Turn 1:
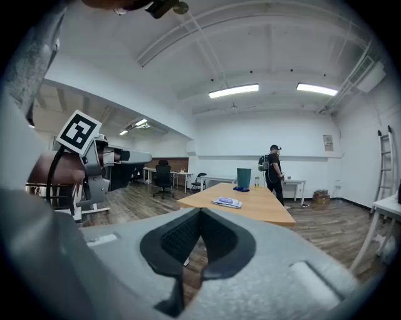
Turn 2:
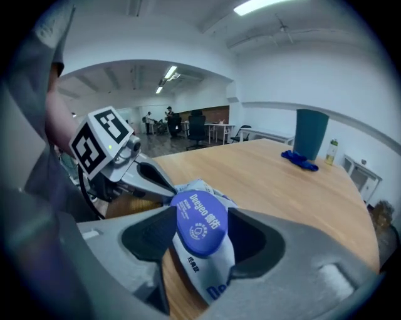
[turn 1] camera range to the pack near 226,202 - 0.65 meters
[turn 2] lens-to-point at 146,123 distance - 4.96 meters
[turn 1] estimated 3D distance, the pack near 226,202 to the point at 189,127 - 3.20 meters
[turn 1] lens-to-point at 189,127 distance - 3.38 meters
